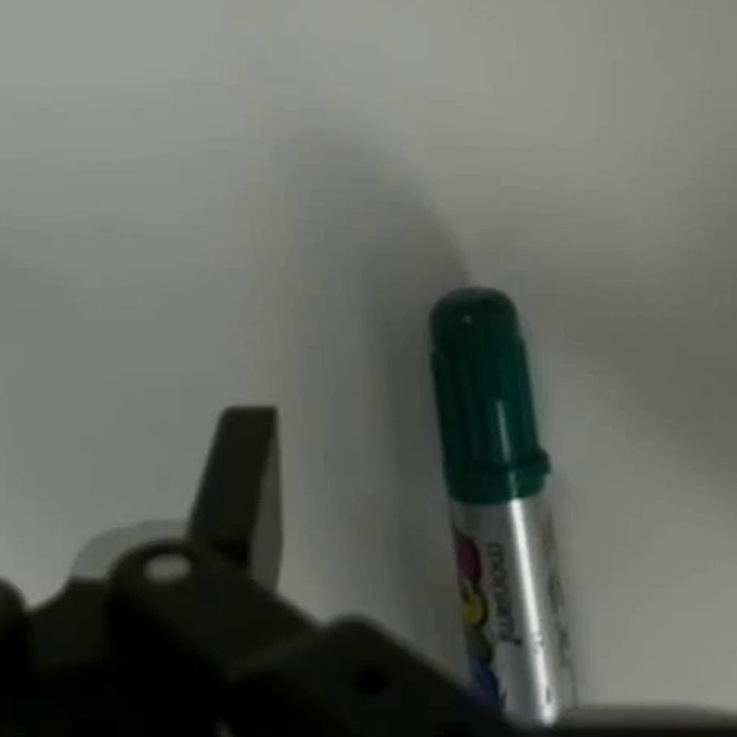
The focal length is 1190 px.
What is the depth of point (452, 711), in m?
0.088
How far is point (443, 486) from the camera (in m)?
0.211
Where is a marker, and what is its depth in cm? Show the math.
Location: (495, 463)
Edge pixels: (450, 512), (543, 501)
Size in pixels = sqrt((543 - 450)^2 + (512 - 501)^2) = 94 px
Actual size ≈ 1.6 cm
Depth = focal length * actual size / size in pixels = 1190 * 1.6 / 94 = 20.3 cm
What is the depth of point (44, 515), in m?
0.215
